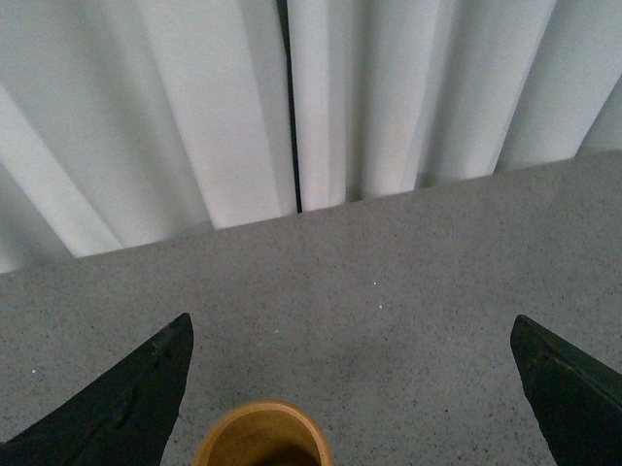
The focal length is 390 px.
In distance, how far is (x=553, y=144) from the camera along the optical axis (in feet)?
1.818

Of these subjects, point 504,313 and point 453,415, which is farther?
point 504,313

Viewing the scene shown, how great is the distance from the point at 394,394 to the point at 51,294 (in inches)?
16.50

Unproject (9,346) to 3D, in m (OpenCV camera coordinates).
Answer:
(-0.335, 0.120, 0.424)

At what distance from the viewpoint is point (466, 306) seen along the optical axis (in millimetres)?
432

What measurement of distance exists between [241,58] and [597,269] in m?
0.469

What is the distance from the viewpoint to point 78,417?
0.064 m

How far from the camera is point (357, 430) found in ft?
1.127

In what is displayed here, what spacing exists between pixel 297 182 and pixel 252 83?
15.3 cm

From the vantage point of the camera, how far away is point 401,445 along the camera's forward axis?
0.333m

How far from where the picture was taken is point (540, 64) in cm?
45.6

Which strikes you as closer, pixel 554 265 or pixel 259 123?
pixel 259 123

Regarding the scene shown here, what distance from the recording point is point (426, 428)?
34.2 centimetres

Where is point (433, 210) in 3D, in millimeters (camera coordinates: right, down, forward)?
(173, -39, 547)

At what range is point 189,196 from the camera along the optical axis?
49.6 cm

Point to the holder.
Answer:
(259, 437)

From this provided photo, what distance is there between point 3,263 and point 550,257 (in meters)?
0.700

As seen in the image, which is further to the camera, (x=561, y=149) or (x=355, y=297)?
(x=561, y=149)
